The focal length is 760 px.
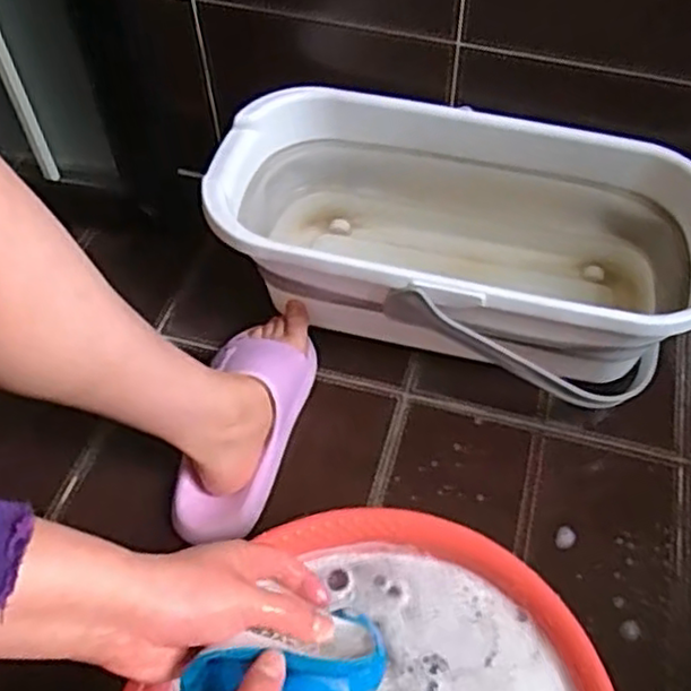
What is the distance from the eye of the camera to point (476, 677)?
0.598 meters

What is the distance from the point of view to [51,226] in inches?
22.14

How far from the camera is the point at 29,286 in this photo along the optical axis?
51.8 cm

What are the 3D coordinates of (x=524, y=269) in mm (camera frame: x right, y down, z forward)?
(218, -92, 909)

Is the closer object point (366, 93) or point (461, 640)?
point (461, 640)

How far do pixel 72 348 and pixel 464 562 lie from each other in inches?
13.94

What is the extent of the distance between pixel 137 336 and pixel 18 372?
0.324 feet

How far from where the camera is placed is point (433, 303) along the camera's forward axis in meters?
0.711

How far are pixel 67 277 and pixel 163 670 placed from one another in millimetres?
281

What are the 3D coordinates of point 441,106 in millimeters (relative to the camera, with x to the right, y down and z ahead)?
(107, -266, 827)

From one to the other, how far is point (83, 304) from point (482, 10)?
47.8 centimetres

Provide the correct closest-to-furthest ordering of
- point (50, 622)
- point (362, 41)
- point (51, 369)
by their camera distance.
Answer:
point (50, 622) < point (51, 369) < point (362, 41)

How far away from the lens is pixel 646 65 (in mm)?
733

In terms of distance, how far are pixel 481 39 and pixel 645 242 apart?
0.976 feet

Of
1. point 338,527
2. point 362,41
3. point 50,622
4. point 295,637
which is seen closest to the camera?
point 50,622

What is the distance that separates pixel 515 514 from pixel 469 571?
0.140 m

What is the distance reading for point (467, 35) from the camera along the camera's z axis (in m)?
0.760

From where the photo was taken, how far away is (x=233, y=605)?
41.7cm

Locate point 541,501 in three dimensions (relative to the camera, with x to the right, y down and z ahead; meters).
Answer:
(0.199, 0.158, 0.772)

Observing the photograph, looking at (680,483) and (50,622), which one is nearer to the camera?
(50,622)

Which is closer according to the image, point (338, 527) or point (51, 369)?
point (51, 369)

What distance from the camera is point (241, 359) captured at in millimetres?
790

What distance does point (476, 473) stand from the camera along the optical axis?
79.6 cm
